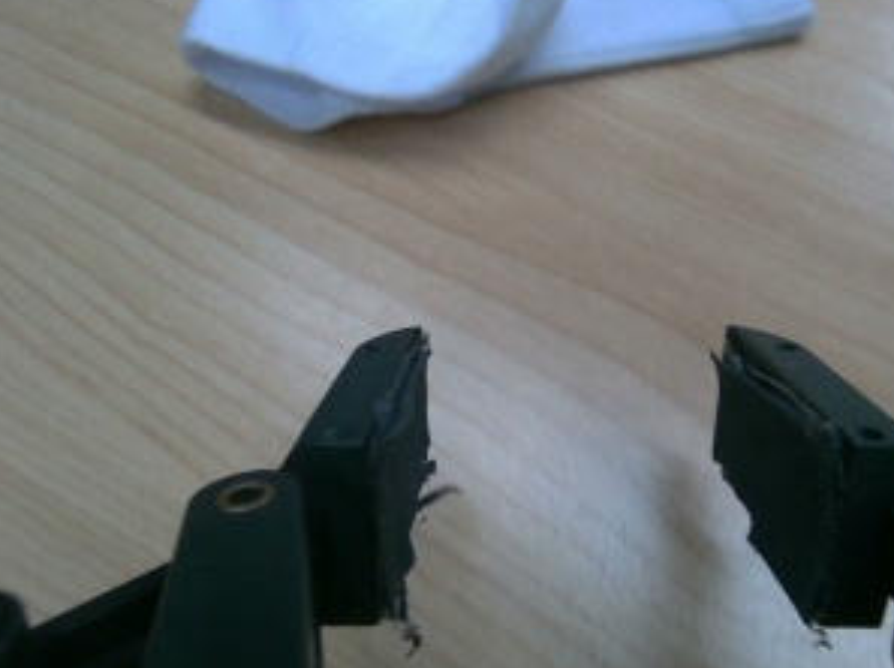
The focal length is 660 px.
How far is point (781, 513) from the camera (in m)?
0.083
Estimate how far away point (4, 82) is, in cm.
19.9
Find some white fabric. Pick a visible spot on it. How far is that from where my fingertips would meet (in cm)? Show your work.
Where the fingertips would meet: pixel (568, 377), depth ≈ 11.2 cm
White fabric: pixel (332, 49), depth ≈ 17.0 cm
Forward = object depth − fingertip depth = 17.0 − 11.2 = 5.8 cm
Right of the fingertips ≈ -5.7 cm
Down from the fingertips ≈ -8.2 cm
Straight-line distance = √(forward² + right² + down²) = √(5.8² + (-5.7)² + (-8.2)²) = 11.5 cm
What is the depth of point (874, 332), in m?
0.141
